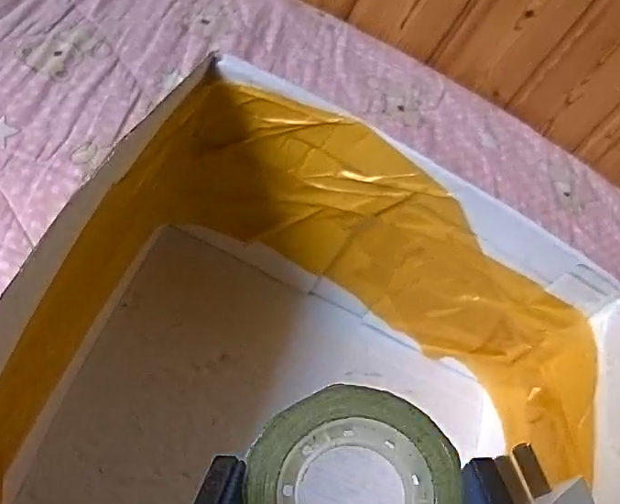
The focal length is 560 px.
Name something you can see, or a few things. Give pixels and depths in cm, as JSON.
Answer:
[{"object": "white foam box", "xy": [619, 378], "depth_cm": 22.1}]

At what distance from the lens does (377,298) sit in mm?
307

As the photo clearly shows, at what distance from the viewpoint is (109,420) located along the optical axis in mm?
240

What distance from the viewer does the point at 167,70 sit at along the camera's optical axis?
38.7 cm

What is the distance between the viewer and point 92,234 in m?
0.193

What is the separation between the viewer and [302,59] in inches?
17.92

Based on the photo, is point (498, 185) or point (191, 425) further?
point (498, 185)

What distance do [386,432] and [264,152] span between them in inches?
6.51

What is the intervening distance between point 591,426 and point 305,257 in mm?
165

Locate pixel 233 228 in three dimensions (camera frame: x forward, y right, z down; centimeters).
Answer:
(29.5, -4.0, -1.3)

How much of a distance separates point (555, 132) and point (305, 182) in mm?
394

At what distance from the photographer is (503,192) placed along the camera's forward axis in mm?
455

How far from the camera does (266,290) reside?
1.022 feet

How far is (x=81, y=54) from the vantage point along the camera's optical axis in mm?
363

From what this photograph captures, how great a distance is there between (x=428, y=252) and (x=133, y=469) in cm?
17.2

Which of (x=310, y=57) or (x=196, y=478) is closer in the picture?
(x=196, y=478)

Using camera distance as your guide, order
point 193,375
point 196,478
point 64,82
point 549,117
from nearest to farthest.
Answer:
point 196,478
point 193,375
point 64,82
point 549,117

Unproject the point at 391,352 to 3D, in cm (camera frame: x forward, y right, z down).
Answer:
(32.1, 4.7, 5.7)
